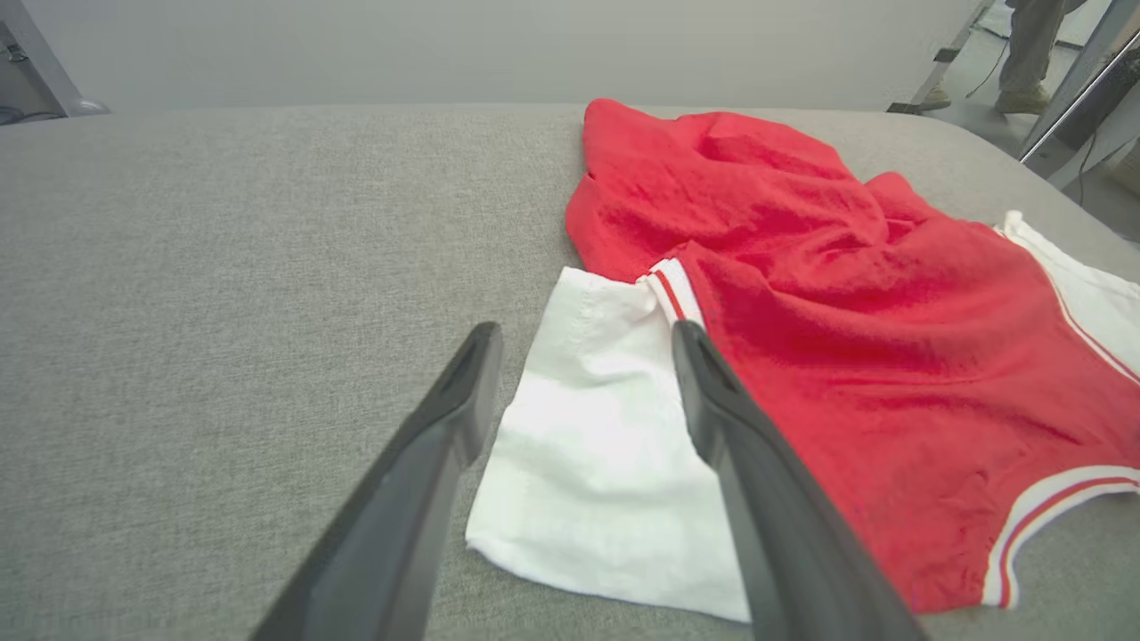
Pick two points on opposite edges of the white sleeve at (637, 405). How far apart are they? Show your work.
Actual size ≈ 11.3 cm
Edges: (604, 597), (656, 297)
Size in pixels = sqrt((656 - 604)^2 + (597 - 297)^2) = 304 px
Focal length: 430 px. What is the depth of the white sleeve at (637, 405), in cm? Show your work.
Depth = focal length * actual size / size in pixels = 430 * 11.3 / 304 = 16.0 cm
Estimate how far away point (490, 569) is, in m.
0.146
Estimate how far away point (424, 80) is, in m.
0.543
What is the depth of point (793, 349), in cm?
20.0
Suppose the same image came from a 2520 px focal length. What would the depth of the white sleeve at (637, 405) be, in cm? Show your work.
Depth = focal length * actual size / size in pixels = 2520 * 11.3 / 304 = 93.7 cm
